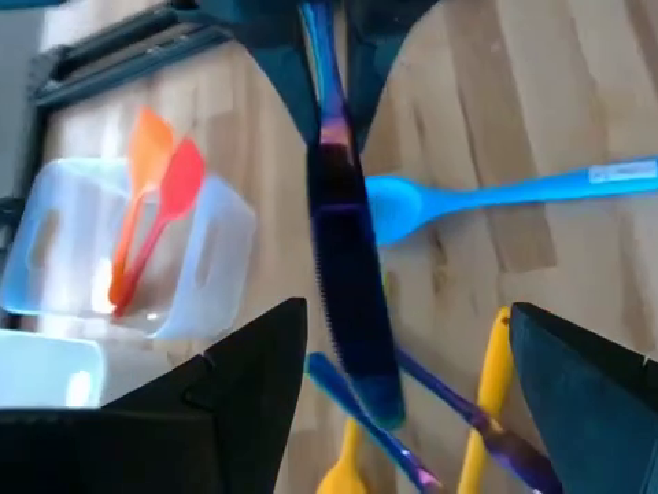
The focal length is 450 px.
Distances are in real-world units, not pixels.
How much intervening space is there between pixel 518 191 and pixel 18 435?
0.313m

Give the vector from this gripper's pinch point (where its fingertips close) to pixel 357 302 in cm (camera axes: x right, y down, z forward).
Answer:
(-1.1, -0.4, 2.1)

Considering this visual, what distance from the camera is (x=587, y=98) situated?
310mm

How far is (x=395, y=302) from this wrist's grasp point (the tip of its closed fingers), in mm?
229

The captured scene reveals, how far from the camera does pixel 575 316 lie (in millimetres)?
277

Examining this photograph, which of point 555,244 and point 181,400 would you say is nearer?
point 181,400

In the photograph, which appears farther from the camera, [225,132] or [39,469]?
[225,132]

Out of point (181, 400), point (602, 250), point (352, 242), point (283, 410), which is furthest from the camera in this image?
point (602, 250)

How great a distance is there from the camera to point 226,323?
1.262ft

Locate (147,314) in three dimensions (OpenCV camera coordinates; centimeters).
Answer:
(-17.1, 6.4, 43.6)

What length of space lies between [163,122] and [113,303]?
0.188m

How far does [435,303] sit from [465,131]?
140 mm

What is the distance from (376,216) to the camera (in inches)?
13.58

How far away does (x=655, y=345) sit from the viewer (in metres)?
0.253

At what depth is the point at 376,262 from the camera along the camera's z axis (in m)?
0.133

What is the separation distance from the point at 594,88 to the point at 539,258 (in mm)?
135

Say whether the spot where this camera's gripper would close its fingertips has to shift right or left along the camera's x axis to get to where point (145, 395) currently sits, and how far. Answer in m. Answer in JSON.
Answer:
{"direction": "left", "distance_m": 0.046}

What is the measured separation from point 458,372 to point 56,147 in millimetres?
541

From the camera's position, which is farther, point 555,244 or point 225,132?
point 225,132

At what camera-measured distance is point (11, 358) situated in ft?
1.441

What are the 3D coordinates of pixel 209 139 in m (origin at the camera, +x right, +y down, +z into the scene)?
(-0.120, -0.109, 0.464)

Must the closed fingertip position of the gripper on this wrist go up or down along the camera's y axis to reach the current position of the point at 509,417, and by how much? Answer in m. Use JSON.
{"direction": "down", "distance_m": 0.091}

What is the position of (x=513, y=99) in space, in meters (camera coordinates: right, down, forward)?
(0.144, -0.115, 0.335)

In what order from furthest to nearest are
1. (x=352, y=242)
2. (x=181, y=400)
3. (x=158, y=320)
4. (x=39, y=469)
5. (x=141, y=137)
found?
(x=158, y=320)
(x=141, y=137)
(x=352, y=242)
(x=181, y=400)
(x=39, y=469)

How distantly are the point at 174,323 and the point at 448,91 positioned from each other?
0.280 meters

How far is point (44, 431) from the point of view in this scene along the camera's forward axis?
3.7 cm

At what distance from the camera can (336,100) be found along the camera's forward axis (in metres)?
0.173
